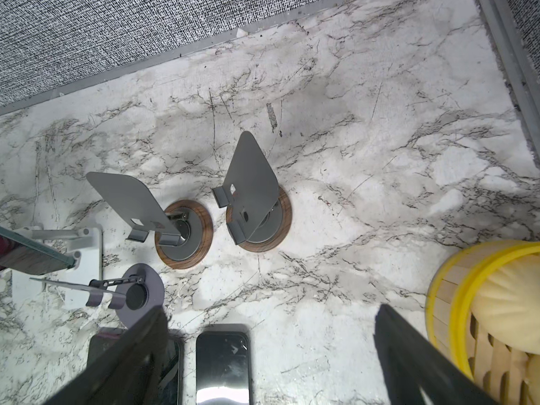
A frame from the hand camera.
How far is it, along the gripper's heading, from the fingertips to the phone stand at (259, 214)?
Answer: 128 mm
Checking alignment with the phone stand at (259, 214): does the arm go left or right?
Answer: Left
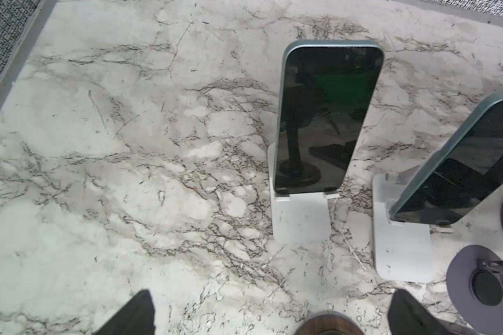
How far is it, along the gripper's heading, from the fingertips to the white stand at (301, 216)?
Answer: 181 mm
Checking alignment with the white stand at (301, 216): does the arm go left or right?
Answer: Right
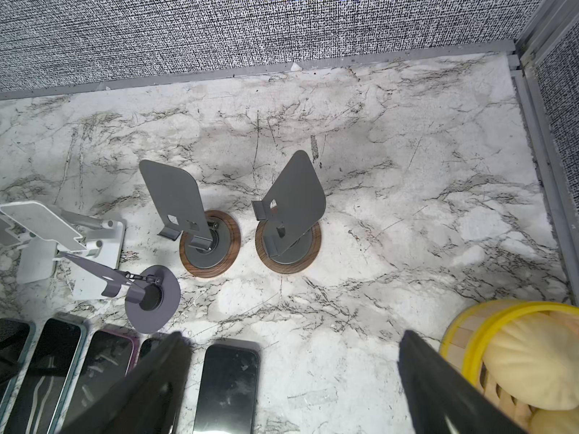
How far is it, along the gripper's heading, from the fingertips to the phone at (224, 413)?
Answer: 95 mm
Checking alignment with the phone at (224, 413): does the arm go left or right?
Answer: Left
